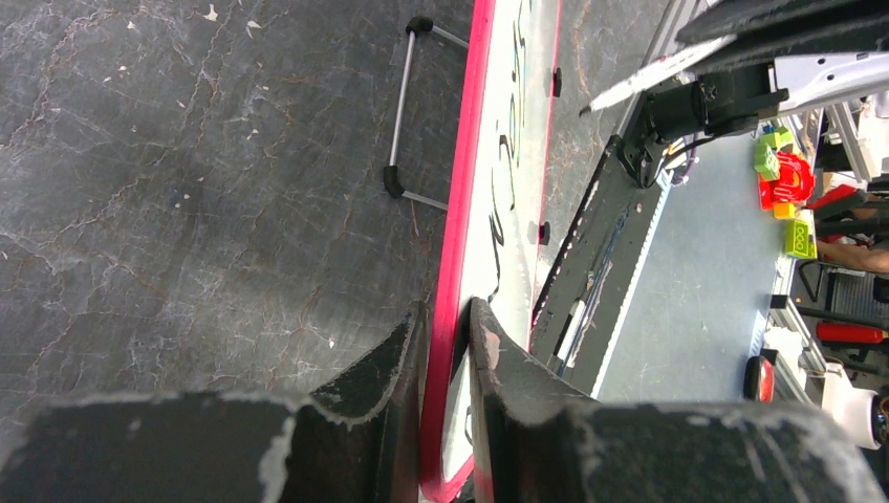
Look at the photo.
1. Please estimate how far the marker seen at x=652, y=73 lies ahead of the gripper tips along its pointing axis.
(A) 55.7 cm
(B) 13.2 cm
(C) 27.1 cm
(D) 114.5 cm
B
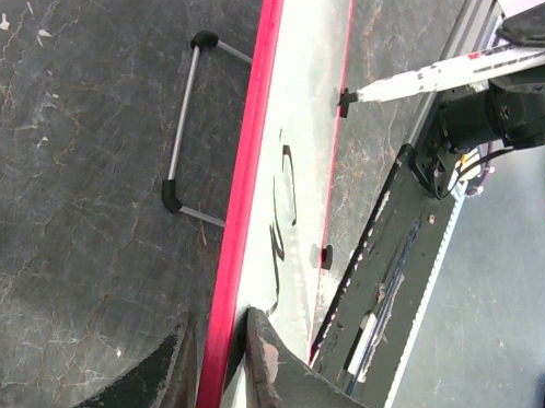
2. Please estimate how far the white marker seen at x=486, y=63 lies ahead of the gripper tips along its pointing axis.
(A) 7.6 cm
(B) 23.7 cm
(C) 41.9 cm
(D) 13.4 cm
A
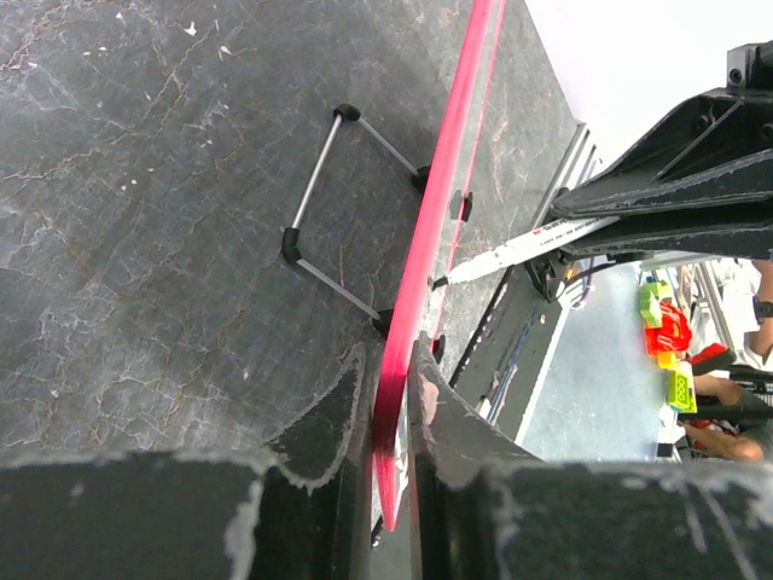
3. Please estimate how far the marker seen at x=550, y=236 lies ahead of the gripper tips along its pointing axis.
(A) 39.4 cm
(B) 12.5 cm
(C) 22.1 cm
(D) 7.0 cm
D
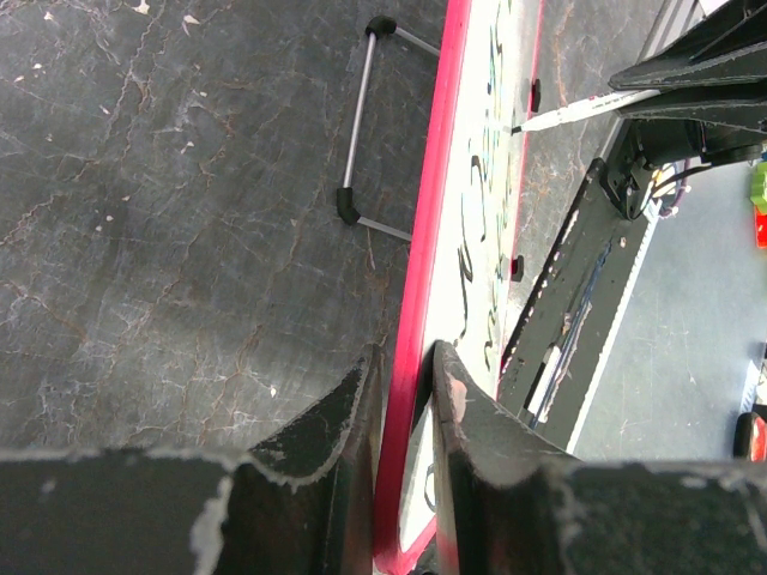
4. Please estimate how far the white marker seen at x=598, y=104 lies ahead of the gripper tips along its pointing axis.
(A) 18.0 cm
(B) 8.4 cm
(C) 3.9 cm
A
